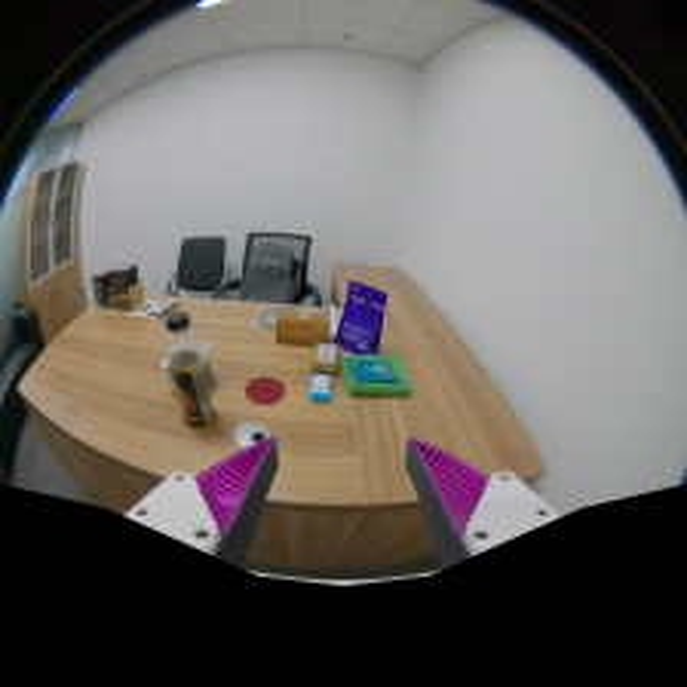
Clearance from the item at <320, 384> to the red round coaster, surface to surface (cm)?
5.9 cm
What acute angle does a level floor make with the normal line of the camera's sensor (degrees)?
31°
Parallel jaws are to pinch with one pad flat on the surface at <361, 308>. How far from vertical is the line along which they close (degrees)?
80°
